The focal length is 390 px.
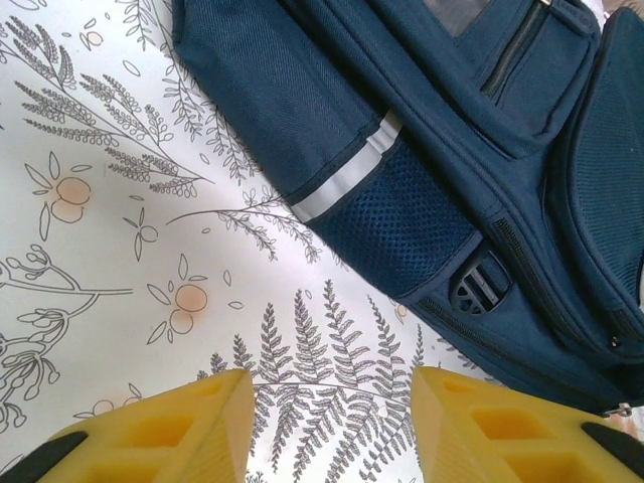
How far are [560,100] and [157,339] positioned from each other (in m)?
0.228

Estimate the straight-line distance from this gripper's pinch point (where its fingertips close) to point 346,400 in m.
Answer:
0.107

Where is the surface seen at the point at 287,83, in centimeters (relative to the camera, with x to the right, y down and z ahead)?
(-1.6, -6.7, 16.4)

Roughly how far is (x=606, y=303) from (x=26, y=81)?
0.918 feet

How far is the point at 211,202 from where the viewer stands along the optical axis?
17.3cm

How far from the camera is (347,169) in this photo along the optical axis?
0.175 meters

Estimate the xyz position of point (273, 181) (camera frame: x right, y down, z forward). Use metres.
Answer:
(-0.026, -0.030, 0.193)

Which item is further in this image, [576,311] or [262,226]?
[576,311]

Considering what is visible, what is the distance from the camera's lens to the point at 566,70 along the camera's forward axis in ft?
0.704

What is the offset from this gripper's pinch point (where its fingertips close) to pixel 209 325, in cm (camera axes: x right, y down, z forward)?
(-4.9, 0.0, 6.5)

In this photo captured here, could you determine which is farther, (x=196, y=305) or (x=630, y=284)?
(x=630, y=284)

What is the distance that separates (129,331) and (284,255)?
76 mm

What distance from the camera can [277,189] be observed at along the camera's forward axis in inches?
7.76

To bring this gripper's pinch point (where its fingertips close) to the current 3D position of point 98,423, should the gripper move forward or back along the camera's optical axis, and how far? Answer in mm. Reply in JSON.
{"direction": "back", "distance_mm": 26}

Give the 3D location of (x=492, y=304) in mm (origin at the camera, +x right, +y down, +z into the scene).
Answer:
(91, 34, 212)

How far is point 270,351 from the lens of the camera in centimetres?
17.3

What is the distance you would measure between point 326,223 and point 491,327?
11.3cm

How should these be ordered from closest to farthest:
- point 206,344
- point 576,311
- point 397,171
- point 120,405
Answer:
point 120,405, point 206,344, point 397,171, point 576,311

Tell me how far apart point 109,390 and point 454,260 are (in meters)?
0.158

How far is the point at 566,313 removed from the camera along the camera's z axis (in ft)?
0.690

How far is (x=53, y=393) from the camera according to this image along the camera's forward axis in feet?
0.401

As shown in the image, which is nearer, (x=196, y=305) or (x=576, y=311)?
(x=196, y=305)

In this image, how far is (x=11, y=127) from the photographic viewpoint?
0.439 ft

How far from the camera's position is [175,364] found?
0.147 metres

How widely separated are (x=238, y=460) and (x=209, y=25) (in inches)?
6.25

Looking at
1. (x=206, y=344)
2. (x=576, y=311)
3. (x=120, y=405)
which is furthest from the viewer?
(x=576, y=311)

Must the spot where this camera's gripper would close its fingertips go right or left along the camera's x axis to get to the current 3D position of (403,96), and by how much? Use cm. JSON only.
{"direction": "right", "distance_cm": 3.0}
